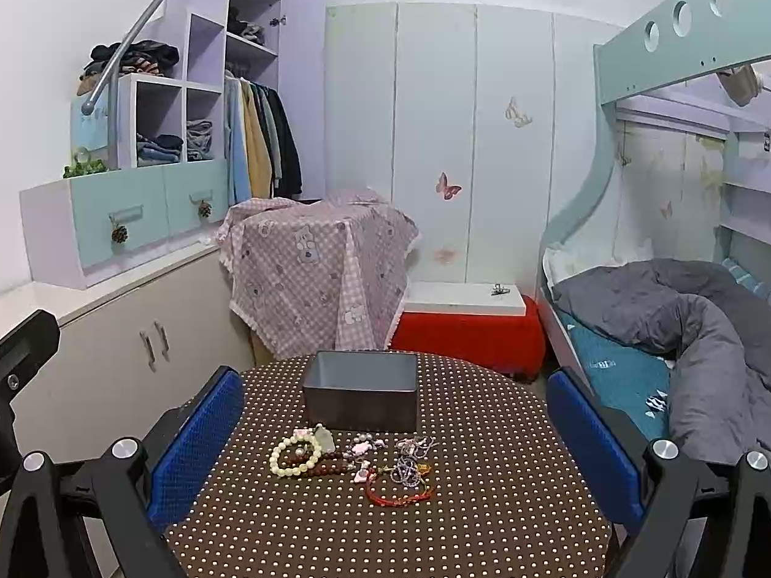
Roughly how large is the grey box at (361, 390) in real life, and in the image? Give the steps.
True span ≈ 13.8 cm
Edges: (302, 388), (417, 393)
Span in the image = √((417 - 302)² + (393 - 388)²) = 115 px
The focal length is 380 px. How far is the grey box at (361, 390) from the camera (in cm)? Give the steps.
Distance = focal length × true span / span in the image = 380 × 13.8 / 115 = 45.6 cm
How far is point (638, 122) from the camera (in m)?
1.52
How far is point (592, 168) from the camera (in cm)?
164.4
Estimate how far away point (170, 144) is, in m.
1.05
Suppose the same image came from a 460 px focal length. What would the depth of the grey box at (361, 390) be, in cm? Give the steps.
Distance = focal length × true span / span in the image = 460 × 13.8 / 115 = 55.2 cm
